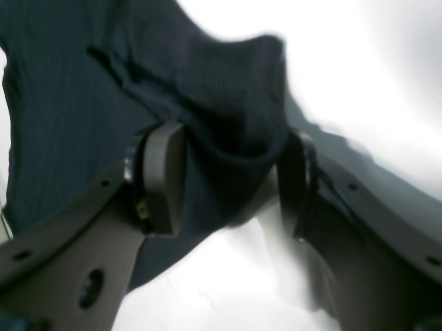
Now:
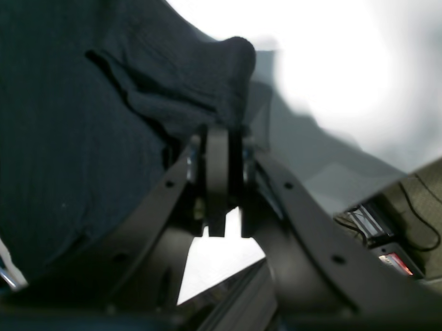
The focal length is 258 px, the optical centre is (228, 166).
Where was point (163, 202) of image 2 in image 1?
on the gripper
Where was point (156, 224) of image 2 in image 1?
on the gripper
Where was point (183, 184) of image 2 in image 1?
on the gripper
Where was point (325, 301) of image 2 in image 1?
on the gripper
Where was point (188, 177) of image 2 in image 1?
on the gripper
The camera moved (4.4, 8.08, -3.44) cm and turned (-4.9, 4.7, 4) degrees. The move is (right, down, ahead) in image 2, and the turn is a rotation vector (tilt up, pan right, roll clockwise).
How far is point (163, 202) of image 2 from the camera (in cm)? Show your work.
In image 1: it moves with the camera, so can't triangulate
Depth ~ 7.7 cm
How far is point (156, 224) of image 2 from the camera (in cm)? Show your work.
In image 1: it moves with the camera, so can't triangulate
Depth ~ 6.7 cm
